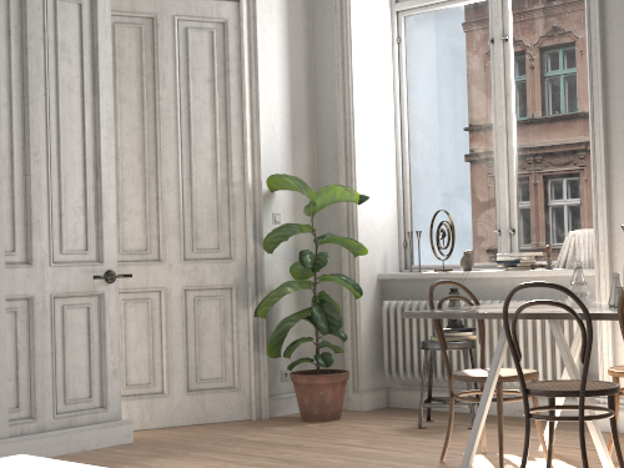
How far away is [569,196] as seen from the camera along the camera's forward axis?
7.16 metres

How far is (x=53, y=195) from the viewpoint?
20.6 feet

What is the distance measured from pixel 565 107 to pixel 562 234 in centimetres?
82

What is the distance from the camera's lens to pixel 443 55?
25.6ft

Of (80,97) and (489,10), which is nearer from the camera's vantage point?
(80,97)

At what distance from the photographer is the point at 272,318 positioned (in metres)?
7.54

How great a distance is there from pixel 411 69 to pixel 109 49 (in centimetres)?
238

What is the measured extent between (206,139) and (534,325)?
8.01ft

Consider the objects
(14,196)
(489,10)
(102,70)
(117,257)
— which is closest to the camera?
(14,196)

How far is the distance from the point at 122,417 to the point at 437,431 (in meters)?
1.98

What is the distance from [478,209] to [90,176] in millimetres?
2701

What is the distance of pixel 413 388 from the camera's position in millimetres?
7690

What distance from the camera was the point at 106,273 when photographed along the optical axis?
651 cm

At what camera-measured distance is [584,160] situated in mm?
7093

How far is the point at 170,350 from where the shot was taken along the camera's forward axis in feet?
23.4

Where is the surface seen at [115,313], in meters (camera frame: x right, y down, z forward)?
(-1.17, 0.47, 6.56)

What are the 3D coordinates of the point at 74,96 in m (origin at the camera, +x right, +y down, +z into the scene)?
(-1.38, -0.80, 6.43)

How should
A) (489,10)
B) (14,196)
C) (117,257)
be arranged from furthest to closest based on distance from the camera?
1. (489,10)
2. (117,257)
3. (14,196)

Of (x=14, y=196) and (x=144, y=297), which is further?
(x=144, y=297)

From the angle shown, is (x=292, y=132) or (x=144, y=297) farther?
(x=292, y=132)

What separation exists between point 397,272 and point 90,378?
2520mm

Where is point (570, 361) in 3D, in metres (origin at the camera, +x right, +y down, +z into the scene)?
(1.25, 0.61, 5.33)

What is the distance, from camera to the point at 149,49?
23.5 feet
